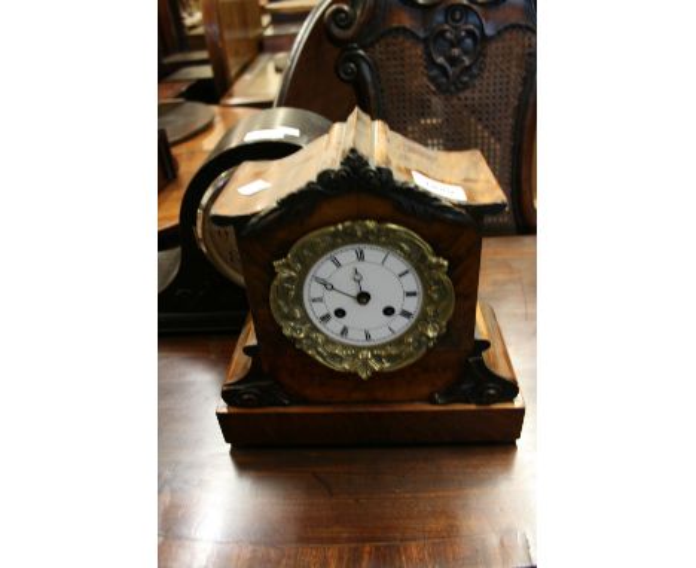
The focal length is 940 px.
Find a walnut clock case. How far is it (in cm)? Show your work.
Position in the image: (365, 298)
Edges: (341, 122), (385, 440)
Size in pixels = sqrt((385 - 341)**2 + (440 - 122)**2) = 321 px
Real size ~ 26.6 cm
Depth = focal length * real size / size in pixels = 940 * 26.6 / 321 = 77.9 cm
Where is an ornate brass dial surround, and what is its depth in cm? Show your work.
Position in the image: (357, 353)
Edges: (271, 292), (452, 304)
Size in pixels = sqrt((452 - 271)**2 + (304 - 292)**2) = 181 px
Real size ~ 14.9 cm
Depth = focal length * real size / size in pixels = 940 * 14.9 / 181 = 77.4 cm
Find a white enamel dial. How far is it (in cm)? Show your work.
Position in the image: (363, 295)
Edges: (304, 292), (421, 296)
Size in pixels = sqrt((421 - 304)**2 + (296 - 292)**2) = 117 px
Real size ~ 9.6 cm
Depth = focal length * real size / size in pixels = 940 * 9.6 / 117 = 77.1 cm
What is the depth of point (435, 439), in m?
0.812
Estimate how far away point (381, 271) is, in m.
0.752
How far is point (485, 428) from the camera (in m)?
0.804
